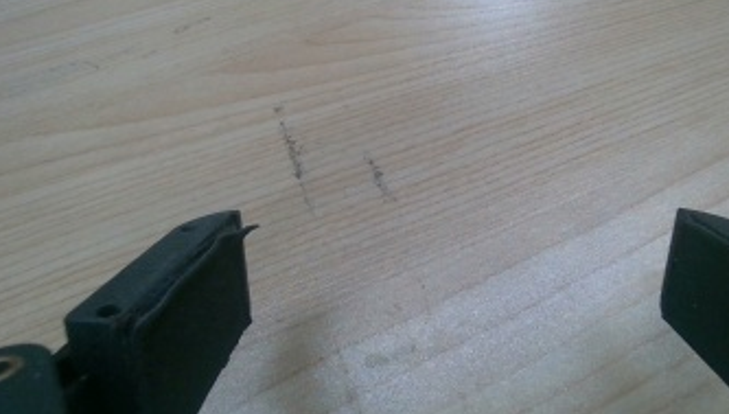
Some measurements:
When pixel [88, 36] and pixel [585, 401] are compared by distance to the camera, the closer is pixel [585, 401].
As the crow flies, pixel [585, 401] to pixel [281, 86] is 12.8 centimeters.
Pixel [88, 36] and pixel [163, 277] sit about 15.5 centimeters from each other.
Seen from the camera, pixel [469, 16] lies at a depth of 16.8 centimeters.
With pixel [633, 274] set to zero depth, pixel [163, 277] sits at -4.6 centimeters.
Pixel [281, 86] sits 16.1 centimeters from the camera.
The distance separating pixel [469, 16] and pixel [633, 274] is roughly 10.5 centimeters.
